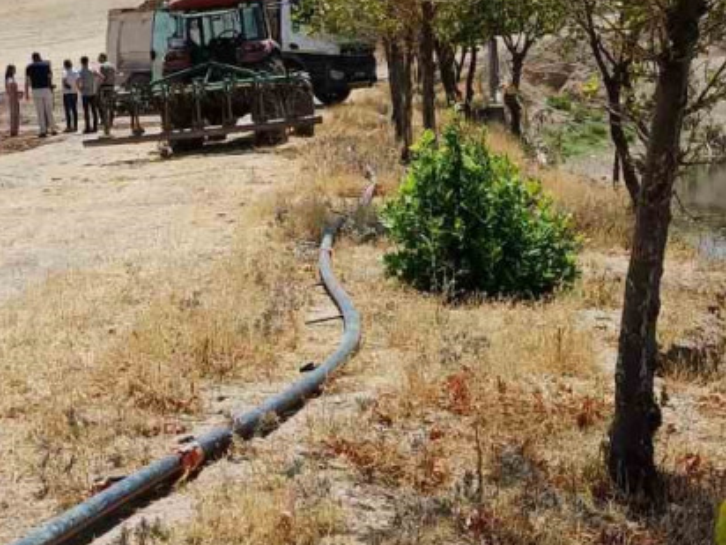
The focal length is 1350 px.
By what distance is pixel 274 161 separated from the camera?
806 inches

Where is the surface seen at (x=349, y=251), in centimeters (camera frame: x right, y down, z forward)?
(-12, -20, 1254)

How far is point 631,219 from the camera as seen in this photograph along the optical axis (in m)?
15.1

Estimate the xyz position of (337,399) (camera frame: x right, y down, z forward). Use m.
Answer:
(-0.15, 0.71, 7.62)

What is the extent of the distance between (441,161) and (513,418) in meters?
4.42

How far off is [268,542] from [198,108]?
1787 centimetres

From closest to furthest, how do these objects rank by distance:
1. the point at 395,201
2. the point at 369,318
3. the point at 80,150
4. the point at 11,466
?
the point at 11,466 → the point at 369,318 → the point at 395,201 → the point at 80,150

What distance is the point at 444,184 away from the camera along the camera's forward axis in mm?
11217

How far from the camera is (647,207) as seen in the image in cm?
643

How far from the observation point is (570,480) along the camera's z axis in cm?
665

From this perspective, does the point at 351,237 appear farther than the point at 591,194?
No

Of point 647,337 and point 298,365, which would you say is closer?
point 647,337

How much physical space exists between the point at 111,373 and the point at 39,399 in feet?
1.53

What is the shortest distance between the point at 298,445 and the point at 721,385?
3.29 m

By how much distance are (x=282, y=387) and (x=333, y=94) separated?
2789 centimetres

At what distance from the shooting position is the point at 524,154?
22.9 meters

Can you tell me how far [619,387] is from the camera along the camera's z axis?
21.8 feet

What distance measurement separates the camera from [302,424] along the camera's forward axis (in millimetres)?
7164

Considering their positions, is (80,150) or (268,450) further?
(80,150)

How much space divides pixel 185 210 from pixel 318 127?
11.2m

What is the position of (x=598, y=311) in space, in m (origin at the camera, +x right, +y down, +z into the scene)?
(1.80, 0.30, 10.48)

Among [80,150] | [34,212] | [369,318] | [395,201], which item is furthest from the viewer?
[80,150]

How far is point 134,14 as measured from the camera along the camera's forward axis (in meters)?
32.2
